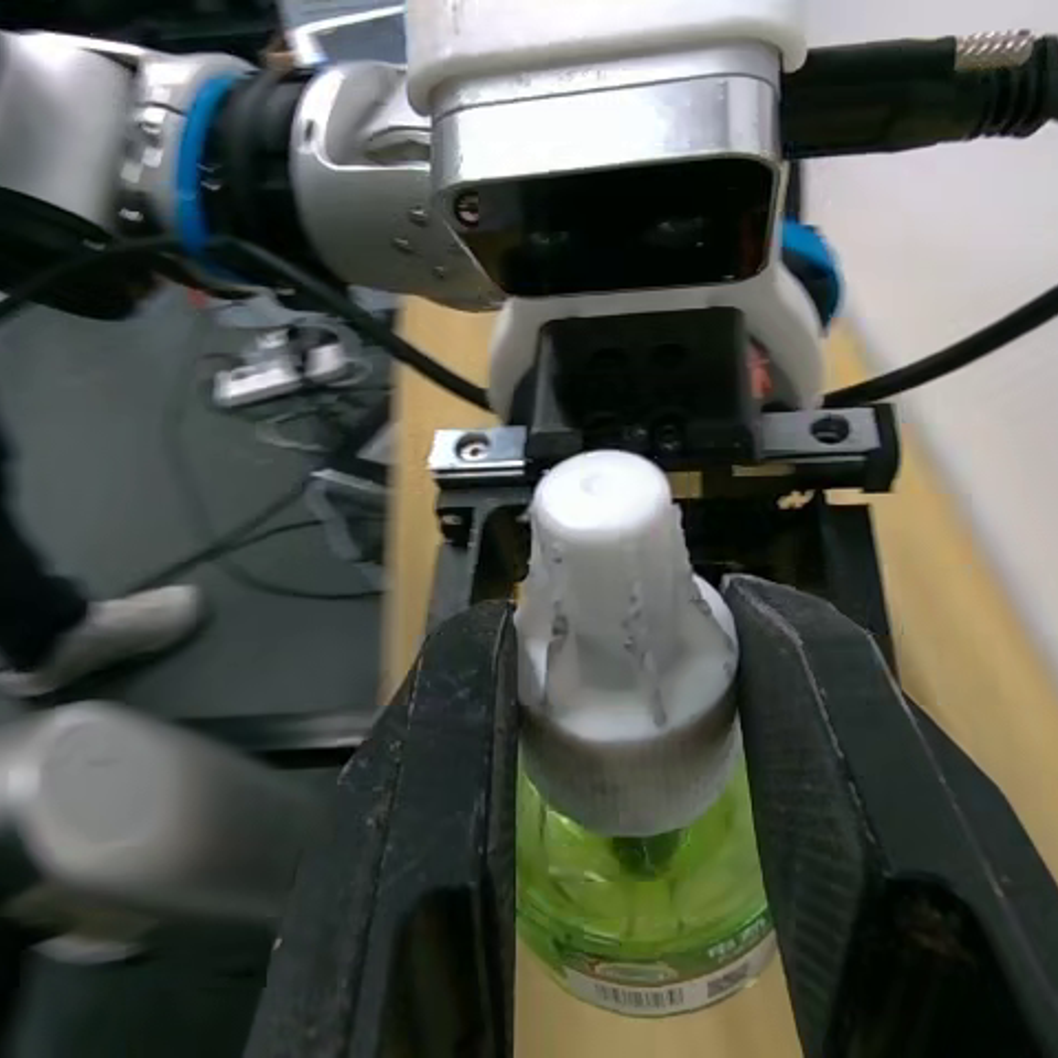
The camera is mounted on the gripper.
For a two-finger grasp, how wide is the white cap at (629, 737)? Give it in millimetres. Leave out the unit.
23

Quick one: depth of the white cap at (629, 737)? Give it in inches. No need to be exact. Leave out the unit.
3

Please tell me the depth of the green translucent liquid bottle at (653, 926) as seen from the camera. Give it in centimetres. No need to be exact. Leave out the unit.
11

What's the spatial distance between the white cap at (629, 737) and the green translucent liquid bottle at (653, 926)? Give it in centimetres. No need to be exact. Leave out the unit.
4

